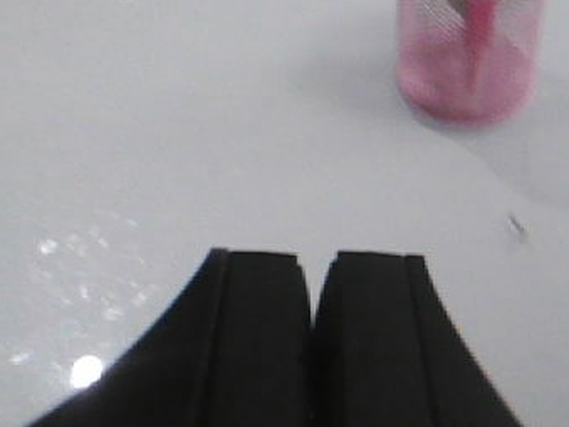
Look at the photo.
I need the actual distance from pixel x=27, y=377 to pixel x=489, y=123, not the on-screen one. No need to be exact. 27 cm
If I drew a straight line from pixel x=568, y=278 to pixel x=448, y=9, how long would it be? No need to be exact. 14 cm
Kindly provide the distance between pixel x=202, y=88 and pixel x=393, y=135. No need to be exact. 12 cm
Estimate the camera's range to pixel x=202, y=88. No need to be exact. 50 cm
